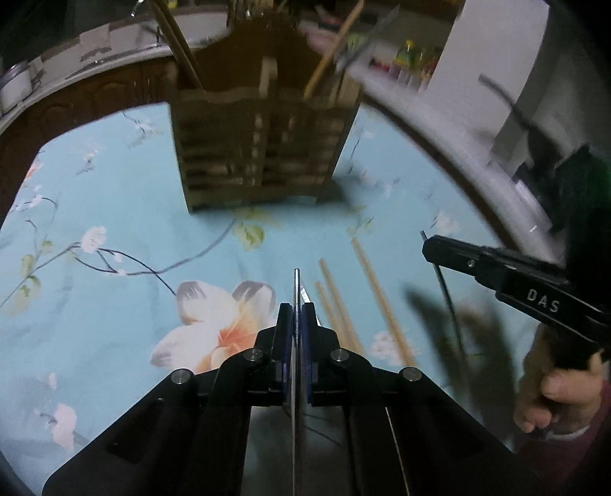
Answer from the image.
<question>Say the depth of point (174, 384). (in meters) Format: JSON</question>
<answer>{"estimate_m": 0.060}</answer>
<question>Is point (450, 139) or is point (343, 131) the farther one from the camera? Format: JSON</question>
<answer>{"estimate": "point (450, 139)"}</answer>
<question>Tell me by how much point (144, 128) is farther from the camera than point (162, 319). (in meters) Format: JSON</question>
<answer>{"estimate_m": 0.138}</answer>
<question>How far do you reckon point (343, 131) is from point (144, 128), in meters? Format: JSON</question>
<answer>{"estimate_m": 0.318}</answer>
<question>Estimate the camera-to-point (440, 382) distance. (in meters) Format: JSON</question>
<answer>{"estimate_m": 0.157}</answer>
